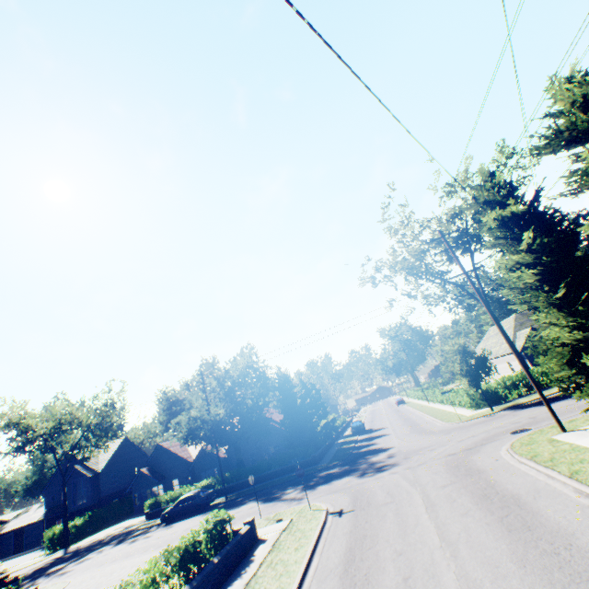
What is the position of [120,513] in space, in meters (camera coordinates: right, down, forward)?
(-24.54, 30.75, 41.44)

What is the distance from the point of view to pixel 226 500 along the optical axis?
2641cm

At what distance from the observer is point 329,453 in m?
32.3

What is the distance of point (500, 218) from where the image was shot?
13.6 metres

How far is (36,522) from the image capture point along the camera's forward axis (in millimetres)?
44750

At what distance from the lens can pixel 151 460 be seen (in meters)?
43.1

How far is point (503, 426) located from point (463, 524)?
1225 centimetres

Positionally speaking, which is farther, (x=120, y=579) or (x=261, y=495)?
(x=261, y=495)

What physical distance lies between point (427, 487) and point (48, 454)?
94709mm

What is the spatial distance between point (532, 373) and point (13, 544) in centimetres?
7314

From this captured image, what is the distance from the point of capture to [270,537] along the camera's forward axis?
530 inches

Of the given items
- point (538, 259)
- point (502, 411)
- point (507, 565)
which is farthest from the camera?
point (502, 411)

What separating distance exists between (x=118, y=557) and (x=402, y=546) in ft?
71.0

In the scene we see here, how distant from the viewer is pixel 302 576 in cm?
927

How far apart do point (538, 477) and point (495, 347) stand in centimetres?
3748

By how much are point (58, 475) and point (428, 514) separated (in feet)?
192

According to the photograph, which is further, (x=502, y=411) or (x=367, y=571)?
(x=502, y=411)

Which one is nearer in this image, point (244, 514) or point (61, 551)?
point (244, 514)

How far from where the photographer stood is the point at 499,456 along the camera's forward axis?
13664mm

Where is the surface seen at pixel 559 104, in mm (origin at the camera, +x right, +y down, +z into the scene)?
(7946, -5707, 8844)

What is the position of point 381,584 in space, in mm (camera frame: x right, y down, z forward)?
(2255, 7529, 7637)

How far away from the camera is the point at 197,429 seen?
31.3 metres

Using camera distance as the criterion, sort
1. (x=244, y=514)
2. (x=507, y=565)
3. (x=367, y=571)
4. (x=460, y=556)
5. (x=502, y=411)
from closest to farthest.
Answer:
(x=507, y=565), (x=460, y=556), (x=367, y=571), (x=244, y=514), (x=502, y=411)
